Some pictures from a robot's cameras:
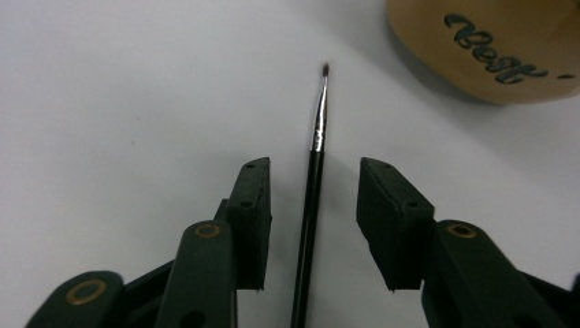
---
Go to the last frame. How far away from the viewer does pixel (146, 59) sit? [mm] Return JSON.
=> {"answer_mm": 118}
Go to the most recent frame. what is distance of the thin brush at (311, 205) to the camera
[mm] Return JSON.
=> {"answer_mm": 120}
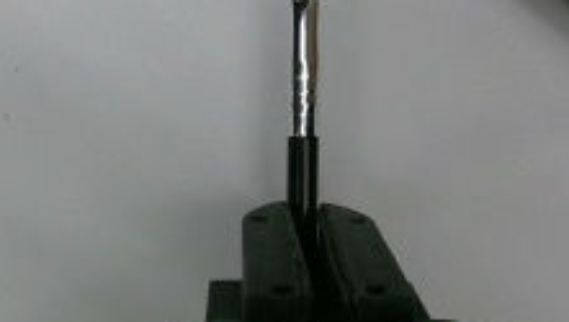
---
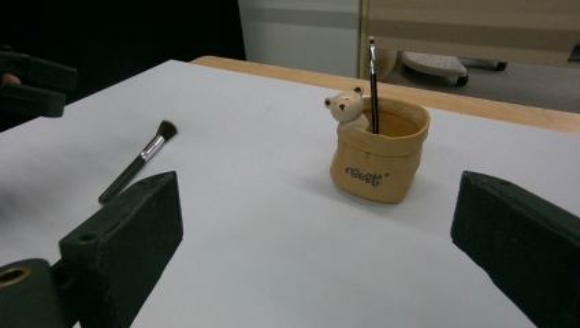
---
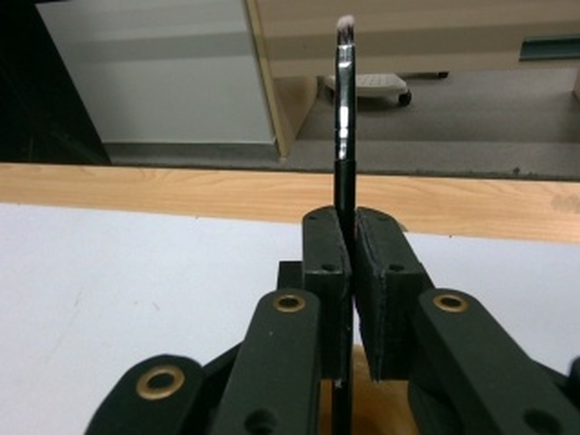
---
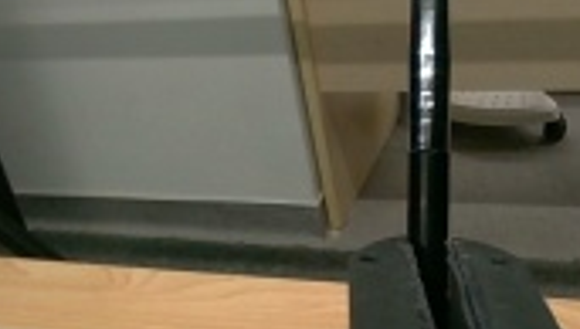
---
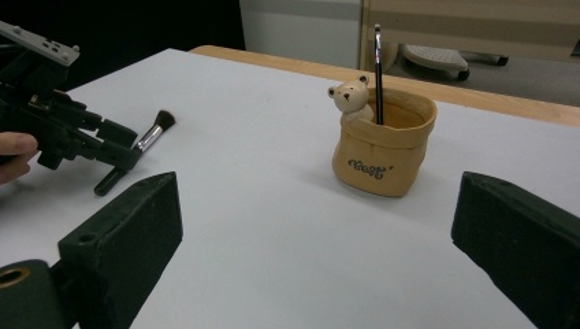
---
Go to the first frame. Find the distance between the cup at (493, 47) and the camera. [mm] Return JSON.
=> {"answer_mm": 88}
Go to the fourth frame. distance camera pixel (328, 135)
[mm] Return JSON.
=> {"answer_mm": 1652}
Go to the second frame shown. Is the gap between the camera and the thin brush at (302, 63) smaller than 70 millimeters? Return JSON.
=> {"answer": false}
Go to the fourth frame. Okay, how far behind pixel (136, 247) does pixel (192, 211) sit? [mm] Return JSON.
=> {"answer_mm": 56}
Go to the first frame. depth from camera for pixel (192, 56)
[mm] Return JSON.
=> {"answer_mm": 119}
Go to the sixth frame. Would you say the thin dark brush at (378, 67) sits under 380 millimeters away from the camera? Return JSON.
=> {"answer": true}
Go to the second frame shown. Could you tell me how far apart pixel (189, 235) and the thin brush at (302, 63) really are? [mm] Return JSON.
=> {"answer_mm": 43}
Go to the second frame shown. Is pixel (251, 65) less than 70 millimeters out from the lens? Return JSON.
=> {"answer": false}
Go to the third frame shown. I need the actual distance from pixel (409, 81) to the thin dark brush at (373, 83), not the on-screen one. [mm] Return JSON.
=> {"answer_mm": 1743}
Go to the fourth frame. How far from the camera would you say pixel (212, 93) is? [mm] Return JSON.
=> {"answer_mm": 1437}
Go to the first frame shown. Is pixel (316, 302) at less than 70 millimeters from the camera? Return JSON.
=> {"answer": false}
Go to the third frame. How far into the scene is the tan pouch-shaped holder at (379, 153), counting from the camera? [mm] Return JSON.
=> {"answer_mm": 244}
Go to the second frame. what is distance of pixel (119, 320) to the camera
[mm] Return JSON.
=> {"answer_mm": 115}
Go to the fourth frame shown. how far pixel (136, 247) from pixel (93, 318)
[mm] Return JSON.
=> {"answer_mm": 66}
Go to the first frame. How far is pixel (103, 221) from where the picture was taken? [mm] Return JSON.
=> {"answer_mm": 117}
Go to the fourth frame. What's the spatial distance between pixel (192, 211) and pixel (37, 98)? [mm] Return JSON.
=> {"answer_mm": 1240}
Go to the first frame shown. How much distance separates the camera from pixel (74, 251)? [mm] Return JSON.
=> {"answer_mm": 116}
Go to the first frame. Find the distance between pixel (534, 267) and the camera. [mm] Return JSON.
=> {"answer_mm": 125}
